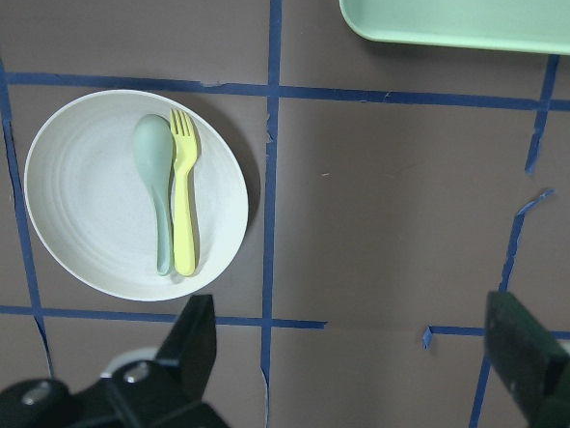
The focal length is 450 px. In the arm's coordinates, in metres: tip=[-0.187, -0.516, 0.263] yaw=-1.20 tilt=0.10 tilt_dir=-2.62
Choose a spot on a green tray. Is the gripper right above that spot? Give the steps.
Green tray: at (534, 8)
Spot straight below the gripper: (330, 149)
Error right in the image ≈ 0.172 m
Error up in the image ≈ 0.117 m
Image right, in the arm's axes = (cos(yaw), sin(yaw)) = (cos(-1.20), sin(-1.20)) = (0.362, -0.932)
Image up, in the arm's axes = (-sin(yaw), cos(yaw)) = (0.932, 0.362)
Move = error right × image right + error up × image up = 0.172 × (0.362, -0.932) + 0.117 × (0.932, 0.362) = (0.171, -0.118) m
Target = tip + move = (-0.187, -0.516) + (0.171, -0.118) = (-0.016, -0.634) m
Length of the move = √(0.171² + (-0.118)²) = 0.208 m
Lined up (within 0.02 m)? 0.208 ≥ 0.02, so no
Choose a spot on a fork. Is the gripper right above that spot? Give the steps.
Fork: at (183, 132)
Spot straight below the gripper: (330, 149)
Error right in the image ≈ -0.130 m
Error up in the image ≈ 0.021 m
Image right, in the arm's axes = (cos(yaw), sin(yaw)) = (cos(-1.20), sin(-1.20)) = (0.362, -0.932)
Image up, in the arm's axes = (-sin(yaw), cos(yaw)) = (0.932, 0.362)
Move = error right × image right + error up × image up = -0.130 × (0.362, -0.932) + 0.021 × (0.932, 0.362) = (-0.027, 0.129) m
Target = tip + move = (-0.187, -0.516) + (-0.027, 0.129) = (-0.214, -0.387) m
Length of the move = √((-0.027)² + 0.129²) = 0.132 m
Lined up (within 0.02 m)? 0.132 ≥ 0.02, so no
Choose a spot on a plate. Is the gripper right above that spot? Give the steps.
Plate: at (91, 208)
Spot straight below the gripper: (330, 149)
Error right in the image ≈ -0.231 m
Error up in the image ≈ -0.052 m
Image right, in the arm's axes = (cos(yaw), sin(yaw)) = (cos(-1.20), sin(-1.20)) = (0.362, -0.932)
Image up, in the arm's axes = (-sin(yaw), cos(yaw)) = (0.932, 0.362)
Move = error right × image right + error up × image up = -0.231 × (0.362, -0.932) + (-0.052) × (0.932, 0.362) = (-0.132, 0.196) m
Target = tip + move = (-0.187, -0.516) + (-0.132, 0.196) = (-0.319, -0.320) m
Length of the move = √((-0.132)² + 0.196²) = 0.236 m
Lined up (within 0.02 m)? 0.236 ≥ 0.02, so no
